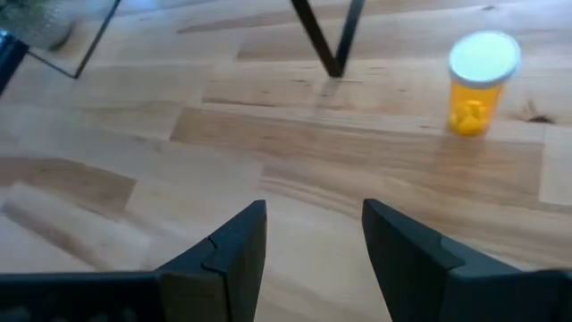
In terms of distance to the camera, between the spot at column 46, row 189 and the spot at column 130, row 218 the larger belongs to the spot at column 46, row 189.
Checking the spot at column 46, row 179 against the spot at column 342, row 136, the farther from the camera turns out to be the spot at column 46, row 179.
When the spot at column 347, row 187 and the spot at column 367, row 54 are compared by distance to the camera, the closer is the spot at column 347, row 187.
The direct distance between the spot at column 130, row 218 and the spot at column 46, row 179 works out to 178 millimeters.
The spot at column 390, row 92 has a depth from the camera of 208 millimeters.
The Euclidean distance from the spot at column 390, row 92 to the spot at column 367, row 54 measures 42 millimeters.
